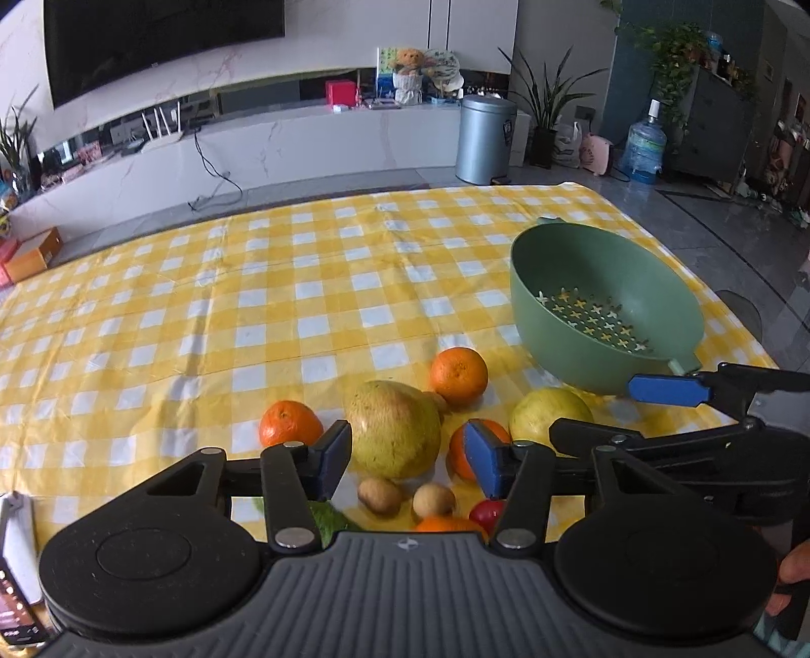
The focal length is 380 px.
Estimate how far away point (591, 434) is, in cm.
16.4
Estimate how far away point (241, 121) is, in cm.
139.8
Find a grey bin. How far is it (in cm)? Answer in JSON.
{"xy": [487, 117], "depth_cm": 138.3}
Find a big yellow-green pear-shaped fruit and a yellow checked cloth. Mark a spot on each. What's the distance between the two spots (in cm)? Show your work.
Big yellow-green pear-shaped fruit: at (395, 421), depth ≈ 22.2 cm
Yellow checked cloth: at (150, 350), depth ≈ 32.5 cm
Difference across the image ≈ 25.9 cm
Depth difference = 32.5 - 22.2 = 10.3 cm
Straight-line distance = √(difference across the image² + depth difference²) = √(25.9² + 10.3²) = 27.9 cm
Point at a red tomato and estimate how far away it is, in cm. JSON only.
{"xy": [485, 512], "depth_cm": 21.6}
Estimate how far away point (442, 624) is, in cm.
4.1
